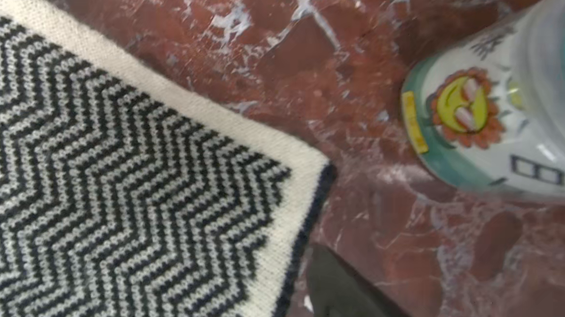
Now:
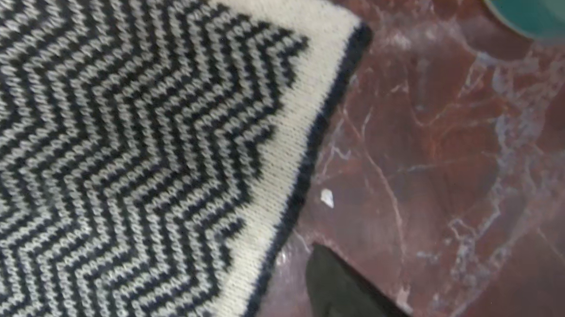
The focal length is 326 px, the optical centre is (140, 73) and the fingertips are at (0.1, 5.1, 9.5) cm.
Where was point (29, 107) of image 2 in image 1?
[84, 201]
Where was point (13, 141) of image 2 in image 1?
[68, 227]
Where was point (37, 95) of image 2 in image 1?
[91, 193]
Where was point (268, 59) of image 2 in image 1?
[261, 182]
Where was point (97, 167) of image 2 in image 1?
[126, 256]
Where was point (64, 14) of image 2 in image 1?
[118, 136]
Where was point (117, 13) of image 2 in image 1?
[153, 138]
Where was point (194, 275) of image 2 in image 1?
out of view
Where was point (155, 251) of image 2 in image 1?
out of view
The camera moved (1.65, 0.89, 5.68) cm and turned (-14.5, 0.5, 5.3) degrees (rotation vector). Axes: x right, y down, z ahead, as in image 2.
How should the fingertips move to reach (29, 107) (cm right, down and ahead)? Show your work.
Same point in image 1: (84, 201)
Lens distortion: small
With the camera's turn undone = (84, 201) rotated by (14.5, -0.5, -5.3) degrees = (92, 117)
Disparity in x = 92 - 29 = 63 px
Pixels from centre = 92 - 140 = -48 px
Depth = (focal length · move right - pixels from centre · move ahead) / disparity = (326 · 1.65 - (-48) · 5.68) / 63 = (537.9 - (-272.64)) / 63 = 810.54 / 63 = 12.9 cm
Right of the camera = (x - centre x) · depth / focal length = (29 - 140) · 12.9 / 326 = -4.4 cm
Down from the camera = (y - centre y) · depth / focal length = (107 - 73) · 12.9 / 326 = 1.3 cm
From the fingertips = (right, down, depth) - fingertips = (-4.4, 1.3, 12.9) - (0.1, 5.1, 9.5) = (-4.5, -3.8, 3.4) cm
Between the fingers? no
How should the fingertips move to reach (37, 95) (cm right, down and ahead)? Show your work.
Same point in image 1: (91, 193)
Lens distortion: small
With the camera's turn undone = (91, 193) rotated by (14.5, -0.5, -5.3) degrees = (98, 110)
Disparity in x = 98 - 37 = 61 px
Pixels from centre = 98 - 140 = -42 px
Depth = (focal length · move right - pixels from centre · move ahead) / disparity = (326 · 1.65 - (-42) · 5.68) / 61 = (537.9 - (-238.56)) / 61 = 776.46 / 61 = 12.7 cm
Right of the camera = (x - centre x) · depth / focal length = (37 - 140) · 12.7 / 326 = -4.0 cm
Down from the camera = (y - centre y) · depth / focal length = (95 - 73) · 12.7 / 326 = 0.9 cm
From the fingertips = (right, down, depth) - fingertips = (-4.0, 0.9, 12.7) - (0.1, 5.1, 9.5) = (-4.1, -4.2, 3.2) cm
Between the fingers? no
